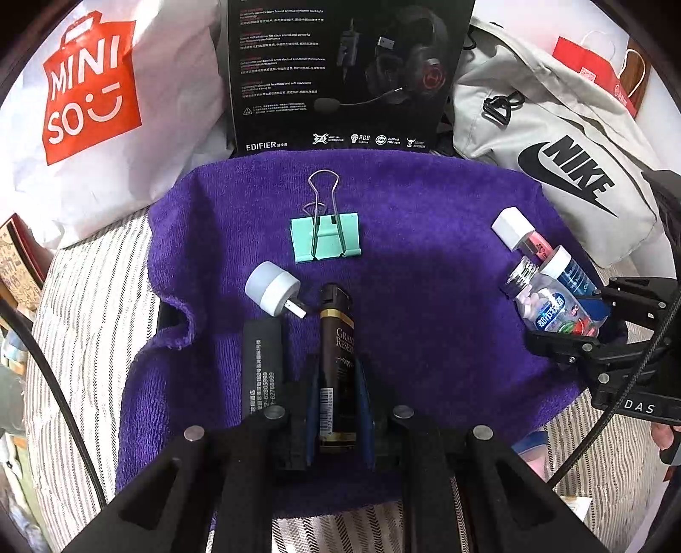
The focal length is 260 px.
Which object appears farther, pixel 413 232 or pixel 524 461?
pixel 413 232

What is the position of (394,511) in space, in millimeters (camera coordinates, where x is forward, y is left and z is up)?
(95, -29, -109)

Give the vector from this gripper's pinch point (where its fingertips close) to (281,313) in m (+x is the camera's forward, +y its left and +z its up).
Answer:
(0.001, 0.028, 0.025)

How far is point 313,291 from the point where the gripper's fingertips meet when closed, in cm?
4.3

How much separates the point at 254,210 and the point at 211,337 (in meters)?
0.093

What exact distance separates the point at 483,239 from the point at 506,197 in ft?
0.260

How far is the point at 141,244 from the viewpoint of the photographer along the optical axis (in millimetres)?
163

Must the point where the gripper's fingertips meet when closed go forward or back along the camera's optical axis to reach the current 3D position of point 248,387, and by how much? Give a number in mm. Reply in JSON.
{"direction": "back", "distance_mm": 23}

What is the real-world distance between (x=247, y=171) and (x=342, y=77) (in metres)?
0.120

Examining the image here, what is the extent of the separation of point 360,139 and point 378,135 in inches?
0.73

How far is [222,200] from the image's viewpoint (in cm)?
16.1

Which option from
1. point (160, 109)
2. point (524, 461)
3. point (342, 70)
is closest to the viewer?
point (524, 461)

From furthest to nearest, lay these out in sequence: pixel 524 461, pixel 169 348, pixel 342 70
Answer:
pixel 342 70 → pixel 169 348 → pixel 524 461

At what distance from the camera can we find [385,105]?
0.645ft

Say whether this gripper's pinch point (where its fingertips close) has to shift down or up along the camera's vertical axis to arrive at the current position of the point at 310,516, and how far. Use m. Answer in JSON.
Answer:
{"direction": "down", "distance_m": 0.066}

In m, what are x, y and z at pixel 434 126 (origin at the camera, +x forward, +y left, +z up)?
(0.223, -0.104, 0.179)

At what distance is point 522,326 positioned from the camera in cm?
15.1

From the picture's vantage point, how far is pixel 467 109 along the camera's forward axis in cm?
20.6

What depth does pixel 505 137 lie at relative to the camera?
0.653 ft

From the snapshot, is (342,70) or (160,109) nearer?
(160,109)

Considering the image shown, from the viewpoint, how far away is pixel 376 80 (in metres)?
0.172

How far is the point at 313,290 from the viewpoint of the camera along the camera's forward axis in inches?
5.83

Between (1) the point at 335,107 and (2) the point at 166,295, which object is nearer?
(2) the point at 166,295

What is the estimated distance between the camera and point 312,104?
0.604ft

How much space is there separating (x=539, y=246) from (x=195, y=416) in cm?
27.8

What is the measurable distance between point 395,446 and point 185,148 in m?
0.233

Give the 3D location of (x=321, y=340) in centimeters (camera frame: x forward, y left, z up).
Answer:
(11.5, 0.7, -2.0)
